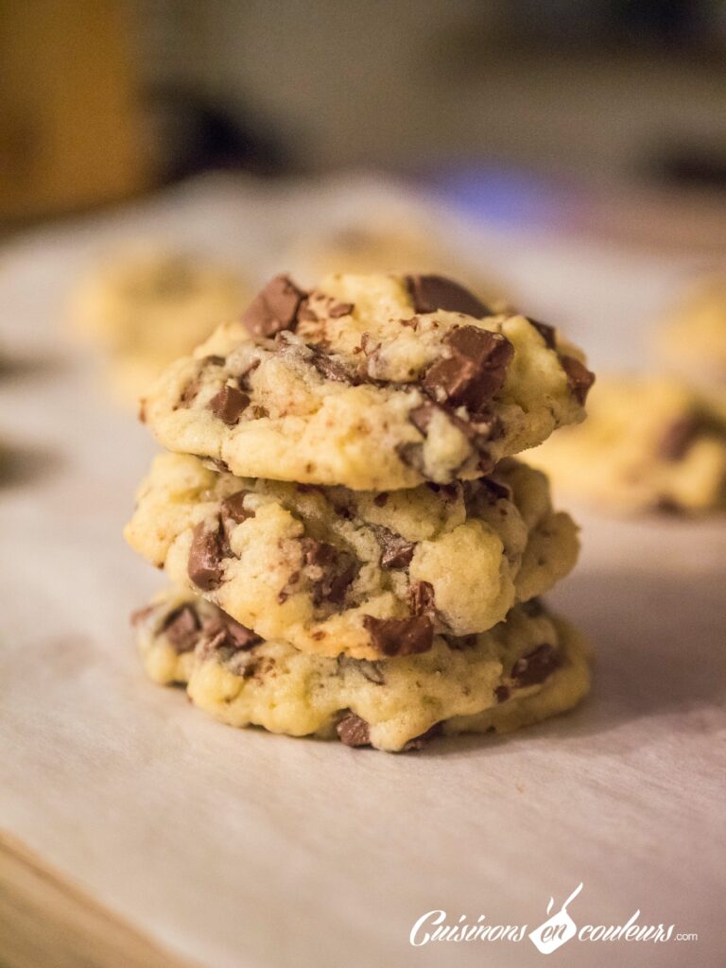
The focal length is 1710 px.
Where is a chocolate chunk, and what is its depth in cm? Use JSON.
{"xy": [470, 368], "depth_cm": 25.0}
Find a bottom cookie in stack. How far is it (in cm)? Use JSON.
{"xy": [366, 689], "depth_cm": 26.5}
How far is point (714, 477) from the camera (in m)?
0.38
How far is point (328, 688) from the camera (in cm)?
26.7
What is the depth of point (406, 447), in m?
0.25
